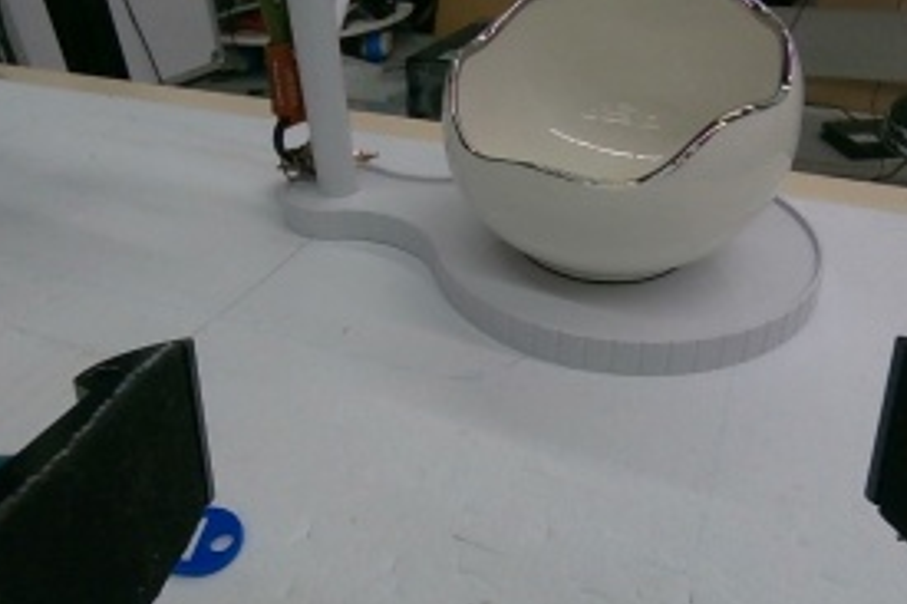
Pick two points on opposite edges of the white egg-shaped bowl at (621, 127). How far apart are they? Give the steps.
True size ≈ 12.8 cm
Edges: (489, 230), (762, 7)
Apparent size = √((762 − 489)² + (230 − 7)²) = 353 px
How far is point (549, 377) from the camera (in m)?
0.262
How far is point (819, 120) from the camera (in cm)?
208.0
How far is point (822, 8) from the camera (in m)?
1.894
